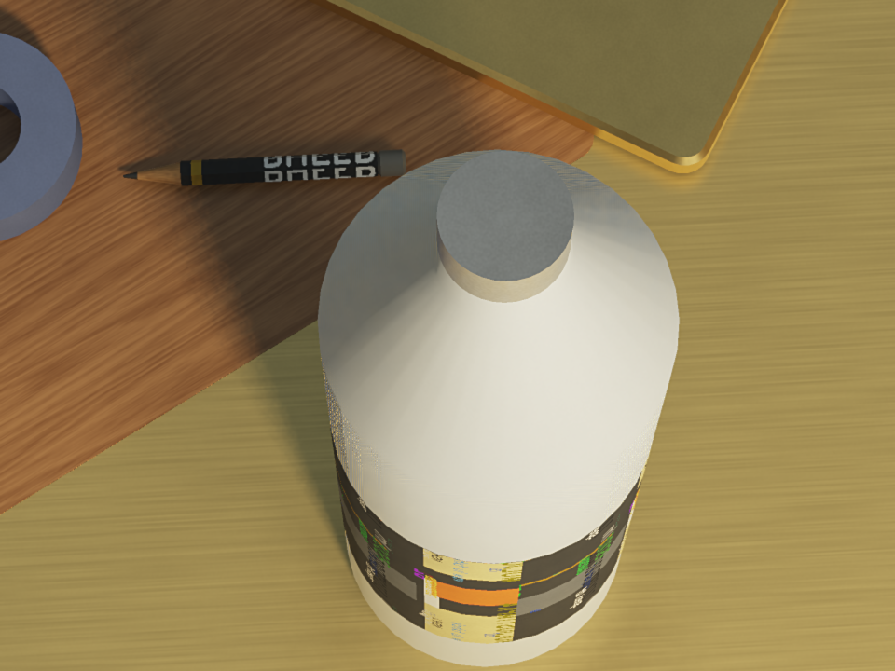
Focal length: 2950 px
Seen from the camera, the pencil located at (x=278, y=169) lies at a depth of 97 cm.
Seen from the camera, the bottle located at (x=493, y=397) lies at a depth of 68 cm.
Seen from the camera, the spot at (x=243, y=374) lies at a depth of 96 cm.
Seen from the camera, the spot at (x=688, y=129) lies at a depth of 97 cm.
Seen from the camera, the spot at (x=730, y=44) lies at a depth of 98 cm.
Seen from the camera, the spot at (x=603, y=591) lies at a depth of 91 cm.
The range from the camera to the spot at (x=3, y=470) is 95 cm.
